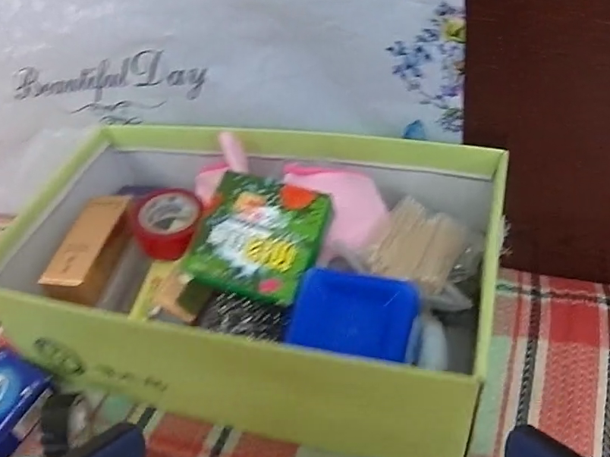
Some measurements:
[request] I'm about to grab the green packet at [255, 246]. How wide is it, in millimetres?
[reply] 62 mm
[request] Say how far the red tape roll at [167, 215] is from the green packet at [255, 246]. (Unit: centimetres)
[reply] 9.3 cm
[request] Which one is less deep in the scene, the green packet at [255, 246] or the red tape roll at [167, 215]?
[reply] The green packet
